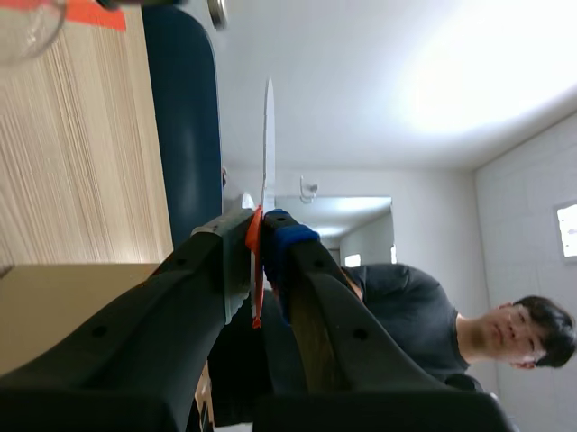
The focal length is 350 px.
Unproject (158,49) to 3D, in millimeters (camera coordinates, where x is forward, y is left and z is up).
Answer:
(480, 186, 226)

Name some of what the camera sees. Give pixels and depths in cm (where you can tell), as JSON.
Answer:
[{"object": "disc", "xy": [269, 145]}, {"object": "dark shirt", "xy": [406, 310], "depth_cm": 100.7}]

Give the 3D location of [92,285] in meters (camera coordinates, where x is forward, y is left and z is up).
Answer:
(0.213, 0.123, -0.044)

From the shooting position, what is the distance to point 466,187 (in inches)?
111.40

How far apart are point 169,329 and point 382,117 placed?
2144mm

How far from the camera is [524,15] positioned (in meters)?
1.31

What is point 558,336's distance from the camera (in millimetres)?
905

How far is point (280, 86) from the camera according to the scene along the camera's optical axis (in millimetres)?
1771

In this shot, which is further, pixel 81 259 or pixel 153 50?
pixel 153 50

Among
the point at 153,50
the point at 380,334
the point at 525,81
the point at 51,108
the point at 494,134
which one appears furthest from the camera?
the point at 494,134

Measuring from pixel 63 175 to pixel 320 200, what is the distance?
8.519 feet

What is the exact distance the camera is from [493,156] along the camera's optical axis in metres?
2.59

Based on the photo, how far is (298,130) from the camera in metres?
2.21

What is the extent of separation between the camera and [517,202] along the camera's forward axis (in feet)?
7.82

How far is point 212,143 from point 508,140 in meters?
2.37

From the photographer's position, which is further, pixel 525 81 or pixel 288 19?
pixel 525 81

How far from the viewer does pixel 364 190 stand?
9.305 ft

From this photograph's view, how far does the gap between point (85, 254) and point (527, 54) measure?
73.00 inches
